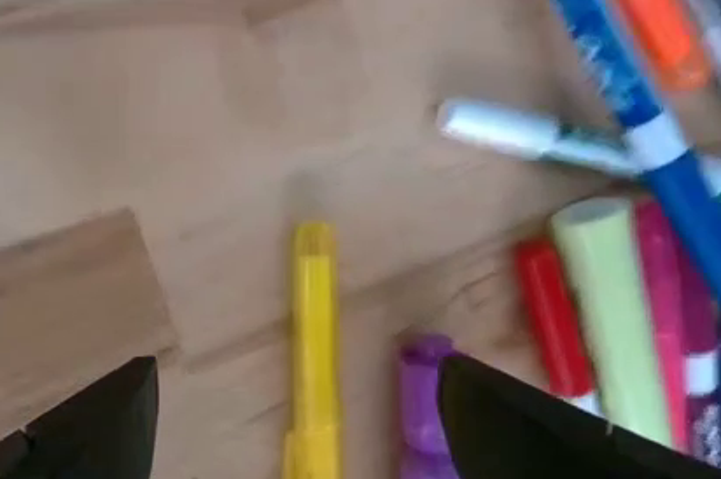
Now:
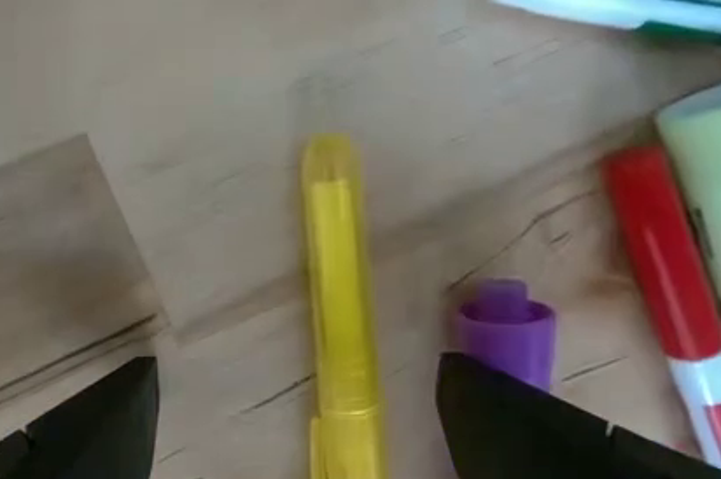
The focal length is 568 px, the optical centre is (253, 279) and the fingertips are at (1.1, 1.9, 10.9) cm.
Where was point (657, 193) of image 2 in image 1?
[548, 275]
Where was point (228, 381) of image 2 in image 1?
[224, 404]
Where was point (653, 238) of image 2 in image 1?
[547, 306]
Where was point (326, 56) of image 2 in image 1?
[314, 161]
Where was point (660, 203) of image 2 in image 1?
[551, 283]
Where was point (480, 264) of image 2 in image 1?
[418, 321]
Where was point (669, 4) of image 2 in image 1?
[561, 143]
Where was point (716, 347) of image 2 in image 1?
[587, 388]
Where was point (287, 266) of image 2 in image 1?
[276, 316]
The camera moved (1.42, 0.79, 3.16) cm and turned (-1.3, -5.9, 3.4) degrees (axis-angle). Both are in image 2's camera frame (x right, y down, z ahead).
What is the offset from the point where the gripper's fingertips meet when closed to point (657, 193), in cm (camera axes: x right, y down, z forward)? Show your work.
Same point in image 1: (548, 275)
Lens distortion: small
Corrected for the turn = (548, 275) rotated by (1.3, 5.9, -3.4) degrees = (626, 241)
Shift in y = 241 − 193 = 48 px
Pixels from centre = 241 − 279 = -38 px
Depth = (focal length × move down − pixels from centre × move ahead) ÷ shift = (568 × 0.79 − (-38) × 3.16) ÷ 48 = (448.72 − (-120.08)) ÷ 48 = 568.8 ÷ 48 = 11.8 cm
Right of the camera = (x − centre x) × depth ÷ focal length = (657 − 253) × 11.8 ÷ 568 = 8.4 cm
Down from the camera = (y − centre y) × depth ÷ focal length = (193 − 279) × 11.8 ÷ 568 = -1.8 cm
From the fingertips = (right, down, depth) − fingertips = (8.4, -1.8, 11.8) − (1.1, 1.9, 10.9) = (7.3, -3.7, 0.9) cm
Is that point where the fingertips would close? no
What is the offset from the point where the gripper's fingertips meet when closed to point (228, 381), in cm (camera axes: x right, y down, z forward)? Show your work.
Same point in image 1: (224, 404)
Lens distortion: small
Corrected for the turn = (224, 404) rotated by (1.3, 5.9, -3.4) degrees = (290, 390)
Shift in x = 290 − 228 = 62 px
Pixels from centre = 290 − 253 = 37 px
Depth = (focal length × move right − pixels from centre × move ahead) ÷ shift = (568 × 1.42 − 37 × 3.16) ÷ 62 = (806.56 − 116.92) ÷ 62 = 689.64 ÷ 62 = 11.1 cm
Right of the camera = (x − centre x) × depth ÷ focal length = (228 − 253) × 11.1 ÷ 568 = -0.5 cm
Down from the camera = (y − centre y) × depth ÷ focal length = (381 − 279) × 11.1 ÷ 568 = 2.0 cm
From the fingertips = (right, down, depth) − fingertips = (-0.5, 2.0, 11.1) − (1.1, 1.9, 10.9) = (-1.6, 0.1, 0.2) cm
Is that point where the fingertips would close? yes
